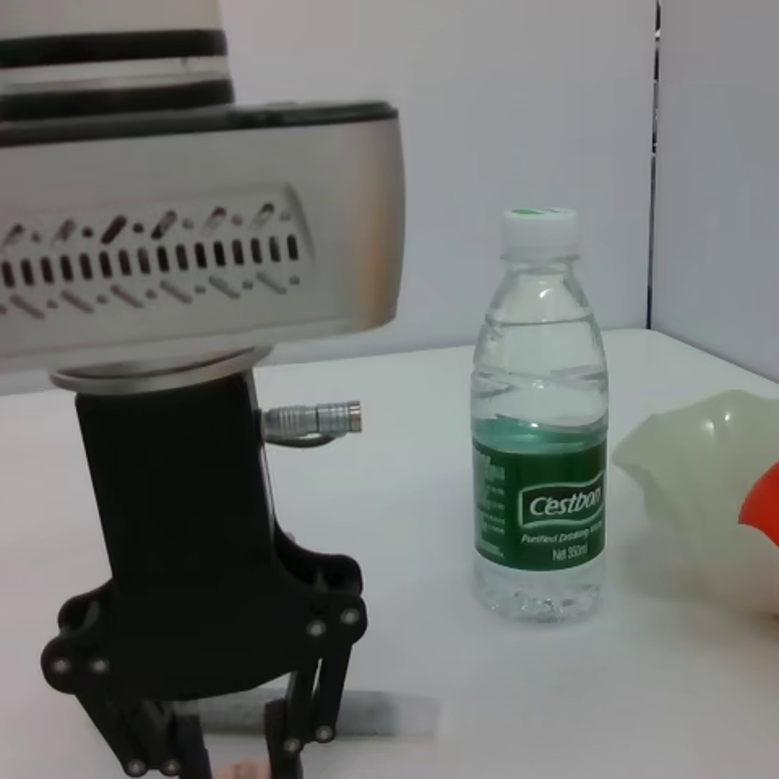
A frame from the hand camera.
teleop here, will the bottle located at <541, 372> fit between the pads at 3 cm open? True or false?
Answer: False
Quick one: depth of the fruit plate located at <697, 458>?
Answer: I'd say 53.0 cm.
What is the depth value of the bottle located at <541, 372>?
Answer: About 39.9 cm from the camera.
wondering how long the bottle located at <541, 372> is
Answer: I'd put the bottle located at <541, 372> at 17.6 cm.
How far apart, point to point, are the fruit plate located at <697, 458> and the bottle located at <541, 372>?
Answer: 16.3 cm or so.
